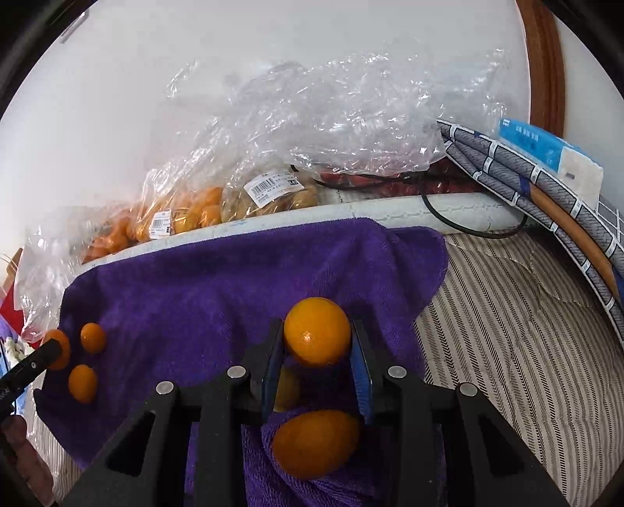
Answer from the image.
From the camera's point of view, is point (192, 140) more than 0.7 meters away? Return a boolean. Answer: False
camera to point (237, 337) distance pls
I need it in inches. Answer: Somewhere near 5.9 inches.
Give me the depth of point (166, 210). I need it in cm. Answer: Estimated at 26.7 centimeters.
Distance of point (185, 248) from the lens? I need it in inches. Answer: It's 7.5 inches away.
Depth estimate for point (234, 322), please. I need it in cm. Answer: 16.0 centimeters, roughly.
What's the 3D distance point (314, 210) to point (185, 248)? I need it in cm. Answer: About 11.8 centimeters.
